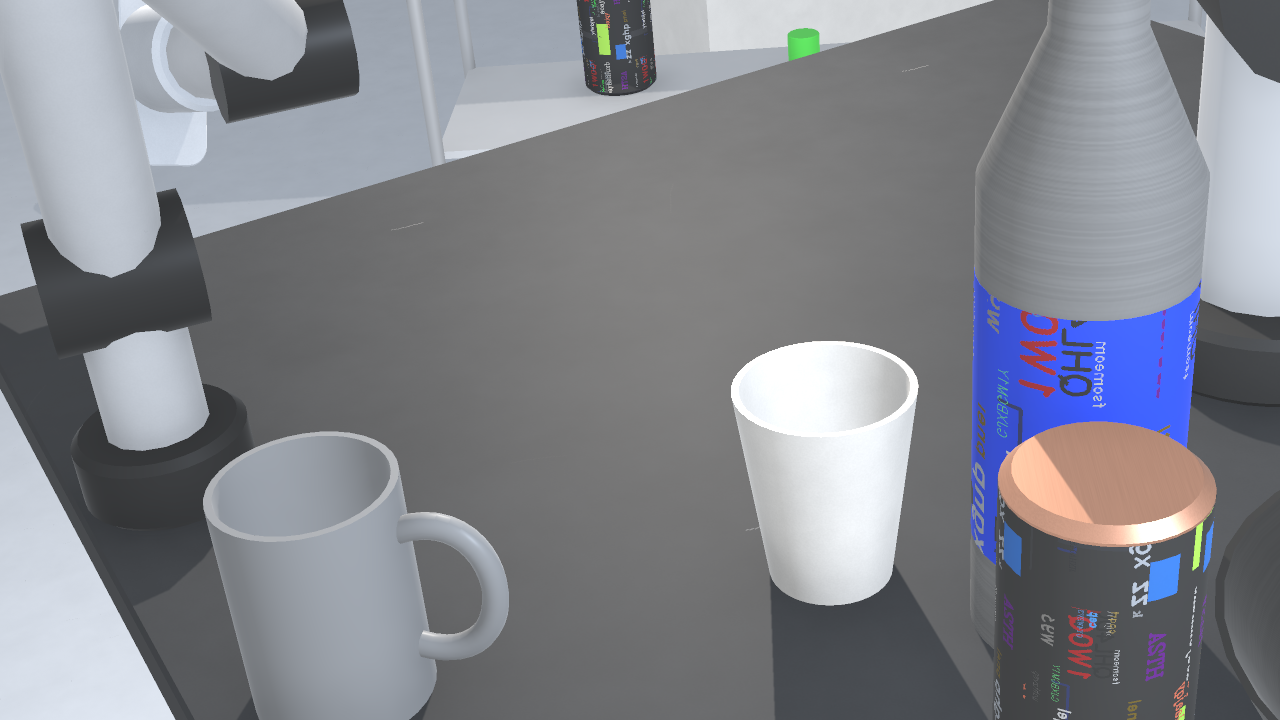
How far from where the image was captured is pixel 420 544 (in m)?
0.736

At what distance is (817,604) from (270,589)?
21.8 cm

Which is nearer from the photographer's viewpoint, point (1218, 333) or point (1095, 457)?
point (1095, 457)

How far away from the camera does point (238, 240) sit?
40.54 inches

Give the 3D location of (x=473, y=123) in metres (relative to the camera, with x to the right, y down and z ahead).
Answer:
(-0.167, -0.238, 1.701)

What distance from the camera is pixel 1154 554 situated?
0.504 metres

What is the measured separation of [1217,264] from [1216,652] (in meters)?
0.217

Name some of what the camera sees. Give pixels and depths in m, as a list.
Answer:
- cup (830, 476): 0.635 m

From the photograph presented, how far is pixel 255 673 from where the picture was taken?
62.4 cm

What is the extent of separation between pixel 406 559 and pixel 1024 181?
25.7 centimetres

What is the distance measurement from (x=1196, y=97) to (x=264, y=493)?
71.0 centimetres

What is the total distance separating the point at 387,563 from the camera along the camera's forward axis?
0.606 metres

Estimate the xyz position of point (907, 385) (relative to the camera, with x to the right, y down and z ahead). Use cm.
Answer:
(10.4, 1.0, 65.7)

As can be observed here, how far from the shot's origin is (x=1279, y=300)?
769 millimetres

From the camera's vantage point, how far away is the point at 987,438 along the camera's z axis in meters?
0.604

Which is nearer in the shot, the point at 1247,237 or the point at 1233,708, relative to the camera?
the point at 1233,708

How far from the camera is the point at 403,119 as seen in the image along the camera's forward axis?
298.0 cm
